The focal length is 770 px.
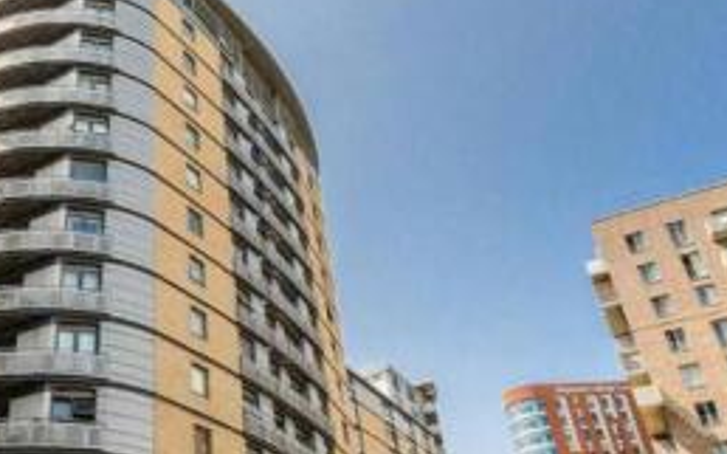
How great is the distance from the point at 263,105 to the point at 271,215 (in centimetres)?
893

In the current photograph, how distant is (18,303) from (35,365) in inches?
98.2

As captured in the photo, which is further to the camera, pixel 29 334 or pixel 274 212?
pixel 274 212

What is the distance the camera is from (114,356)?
82.6ft

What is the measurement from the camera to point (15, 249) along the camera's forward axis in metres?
25.8

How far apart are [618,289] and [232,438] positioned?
99.1 feet

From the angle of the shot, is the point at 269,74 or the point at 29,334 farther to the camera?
the point at 269,74

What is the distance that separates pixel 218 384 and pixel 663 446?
27.9 meters

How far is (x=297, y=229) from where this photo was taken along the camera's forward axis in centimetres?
4436

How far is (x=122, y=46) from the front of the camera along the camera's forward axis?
33.1 m

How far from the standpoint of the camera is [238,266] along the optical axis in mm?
34794

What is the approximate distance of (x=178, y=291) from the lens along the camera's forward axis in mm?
29486

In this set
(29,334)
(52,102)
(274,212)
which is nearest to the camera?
(29,334)

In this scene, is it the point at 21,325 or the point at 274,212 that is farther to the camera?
the point at 274,212

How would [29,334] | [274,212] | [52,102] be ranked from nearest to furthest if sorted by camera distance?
1. [29,334]
2. [52,102]
3. [274,212]

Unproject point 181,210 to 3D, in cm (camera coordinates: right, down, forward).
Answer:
(-799, -73, 3198)

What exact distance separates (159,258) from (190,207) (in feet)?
14.1

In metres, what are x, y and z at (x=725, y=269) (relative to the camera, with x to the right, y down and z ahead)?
(19.71, 2.36, 50.45)

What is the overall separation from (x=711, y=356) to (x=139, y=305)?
34.0 m

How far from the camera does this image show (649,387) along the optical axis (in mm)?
47870

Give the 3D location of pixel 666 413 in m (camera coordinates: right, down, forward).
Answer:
(15.44, 10.04, 46.96)

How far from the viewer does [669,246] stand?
171ft

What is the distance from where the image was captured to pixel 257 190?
4068 cm
